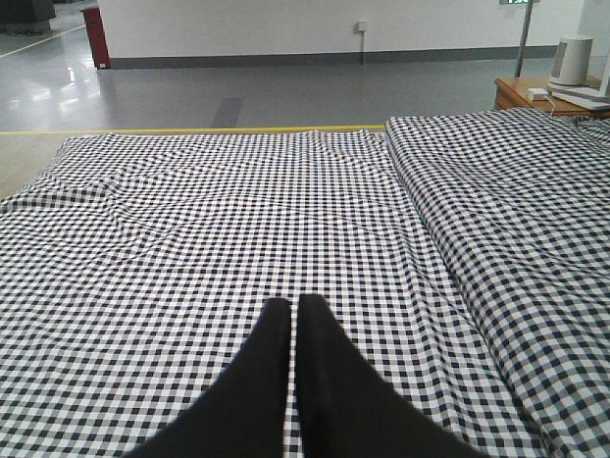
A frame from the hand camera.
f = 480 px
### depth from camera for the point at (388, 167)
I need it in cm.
128.1cm

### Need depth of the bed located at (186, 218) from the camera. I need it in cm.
106.6cm

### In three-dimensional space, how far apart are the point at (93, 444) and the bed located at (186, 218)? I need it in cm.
54.7cm

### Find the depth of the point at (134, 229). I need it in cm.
102.6cm

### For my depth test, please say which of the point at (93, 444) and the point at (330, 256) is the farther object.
the point at (330, 256)

